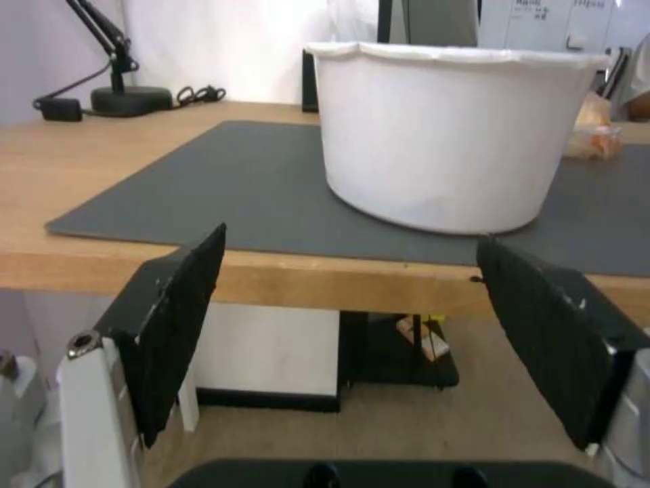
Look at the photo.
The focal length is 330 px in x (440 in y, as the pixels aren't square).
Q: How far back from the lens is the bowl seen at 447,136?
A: It's roughly 0.206 metres from the lens.
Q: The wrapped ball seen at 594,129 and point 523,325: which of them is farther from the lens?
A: It would be the wrapped ball seen at 594,129.
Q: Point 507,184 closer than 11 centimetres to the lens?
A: no
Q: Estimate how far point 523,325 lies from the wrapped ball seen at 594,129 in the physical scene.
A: About 0.449 metres, straight-line.
